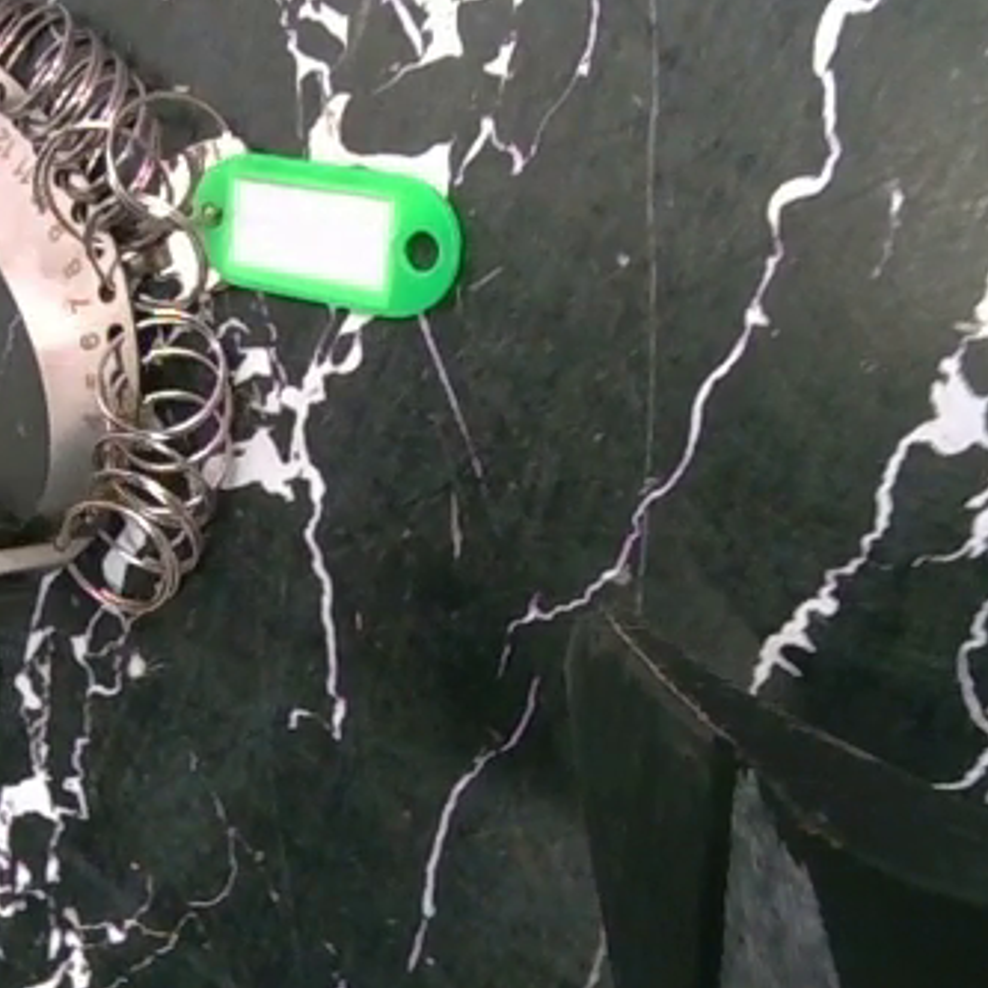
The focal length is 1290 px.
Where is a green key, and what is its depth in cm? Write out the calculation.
Location: (327, 232)
Opposite edges: (315, 301), (340, 164)
Apparent size = √((340 - 315)² + (301 - 164)²) = 139 px
Physical size ≈ 2.1 cm
Depth = focal length · physical size / apparent size = 1290 · 2.1 / 139 = 19.5 cm
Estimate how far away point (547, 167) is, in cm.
19.0
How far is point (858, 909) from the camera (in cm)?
6.9
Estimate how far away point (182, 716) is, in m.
0.230
